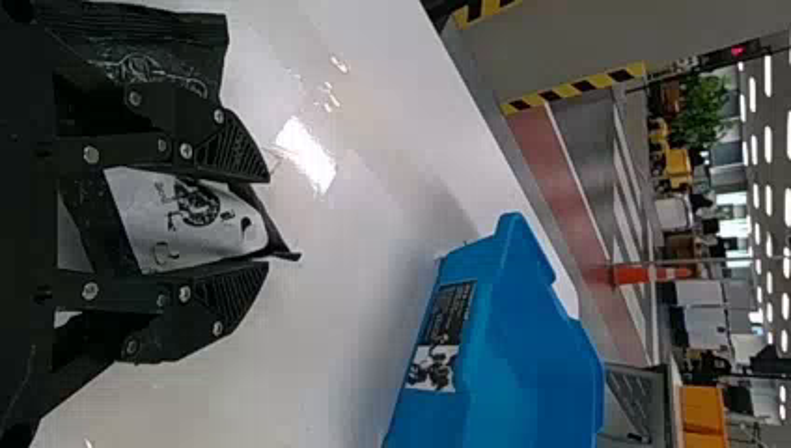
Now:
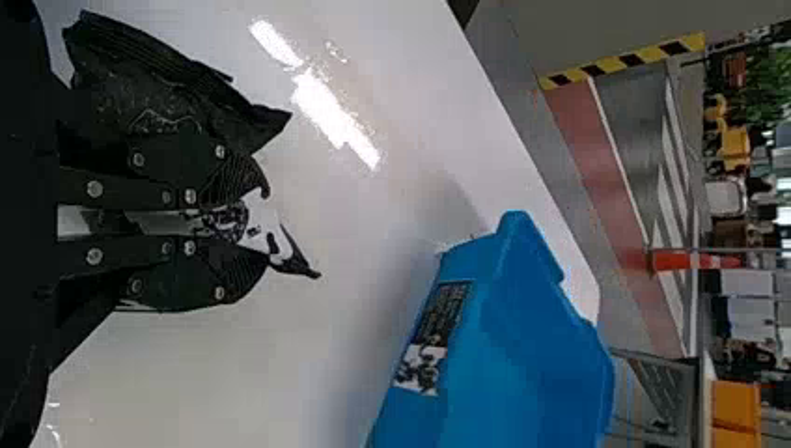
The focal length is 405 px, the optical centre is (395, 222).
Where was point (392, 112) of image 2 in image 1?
[390, 122]
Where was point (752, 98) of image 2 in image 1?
[689, 121]
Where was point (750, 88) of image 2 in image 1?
[686, 113]
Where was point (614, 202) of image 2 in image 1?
[576, 220]
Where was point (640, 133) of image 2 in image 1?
[594, 154]
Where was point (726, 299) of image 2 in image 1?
[682, 309]
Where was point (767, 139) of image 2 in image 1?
[705, 158]
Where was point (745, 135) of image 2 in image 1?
[685, 155]
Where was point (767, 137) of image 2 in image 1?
[704, 157]
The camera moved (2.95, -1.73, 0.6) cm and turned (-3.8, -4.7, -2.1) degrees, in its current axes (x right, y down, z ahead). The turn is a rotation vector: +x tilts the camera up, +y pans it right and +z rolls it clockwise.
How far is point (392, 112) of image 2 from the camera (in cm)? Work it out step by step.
Same point in image 1: (390, 122)
Lens distortion: small
Without the rotation = (390, 122) rotated by (3.8, 4.7, 2.1) degrees = (428, 93)
Disparity in x = 428 - 392 = 36 px
Pixels from centre = 428 - 395 = 33 px
Depth = (focal length * move right - pixels from centre * move ahead) / disparity = (405 * 2.95 - 33 * 0.6) / 36 = (1194.75 - 19.8) / 36 = 1174.95 / 36 = 32.6 cm
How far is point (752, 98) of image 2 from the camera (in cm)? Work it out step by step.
Same point in image 1: (689, 121)
Lens distortion: small
Without the rotation = (689, 121) rotated by (3.8, 4.7, 2.1) degrees = (754, 96)
Disparity in x = 754 - 752 = 2 px, too small to triangulate
Estimated depth ≈ 683.3 cm
